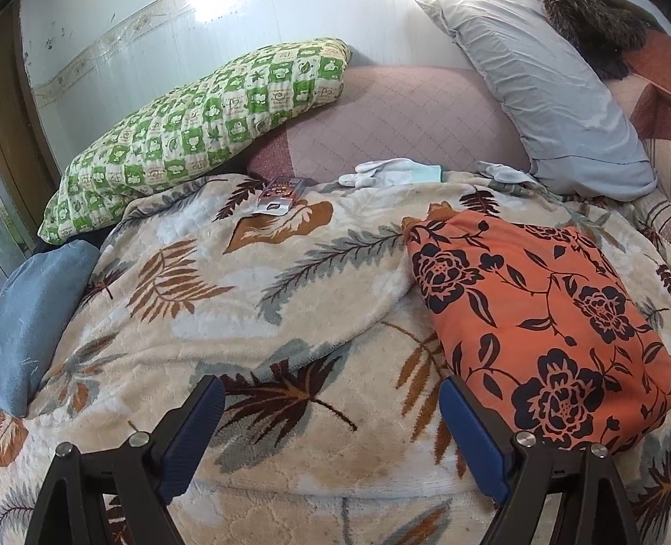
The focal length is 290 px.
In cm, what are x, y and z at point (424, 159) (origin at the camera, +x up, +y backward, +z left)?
(20.4, -47.9, -15.8)

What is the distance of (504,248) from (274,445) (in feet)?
0.865

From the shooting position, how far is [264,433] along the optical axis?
0.633 feet

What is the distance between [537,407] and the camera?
5.28 inches

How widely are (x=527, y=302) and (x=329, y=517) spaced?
0.217 metres

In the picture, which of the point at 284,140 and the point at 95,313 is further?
the point at 284,140

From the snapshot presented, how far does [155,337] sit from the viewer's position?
270mm

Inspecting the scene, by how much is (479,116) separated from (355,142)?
24.4cm

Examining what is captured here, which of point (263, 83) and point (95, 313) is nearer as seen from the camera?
point (95, 313)

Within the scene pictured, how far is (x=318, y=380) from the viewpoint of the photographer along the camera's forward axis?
0.744 feet

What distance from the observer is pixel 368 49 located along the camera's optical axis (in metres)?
0.604

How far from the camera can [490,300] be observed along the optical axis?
20.4 cm

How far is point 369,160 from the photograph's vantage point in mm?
488

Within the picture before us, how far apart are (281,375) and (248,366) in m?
0.033

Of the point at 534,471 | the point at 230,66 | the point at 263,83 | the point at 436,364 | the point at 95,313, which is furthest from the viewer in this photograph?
the point at 230,66

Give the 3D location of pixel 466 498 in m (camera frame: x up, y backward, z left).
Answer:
(-0.149, -0.138, -0.090)

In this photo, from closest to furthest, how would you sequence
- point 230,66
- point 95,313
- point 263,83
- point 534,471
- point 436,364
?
point 534,471 → point 436,364 → point 95,313 → point 263,83 → point 230,66

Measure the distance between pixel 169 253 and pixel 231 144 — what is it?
7.97 inches

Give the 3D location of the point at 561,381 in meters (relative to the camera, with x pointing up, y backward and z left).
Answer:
(-0.068, -0.141, -0.151)

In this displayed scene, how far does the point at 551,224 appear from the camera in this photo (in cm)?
36.0

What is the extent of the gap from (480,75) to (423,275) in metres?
0.506

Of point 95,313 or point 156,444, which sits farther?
point 95,313

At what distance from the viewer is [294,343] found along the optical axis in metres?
0.256
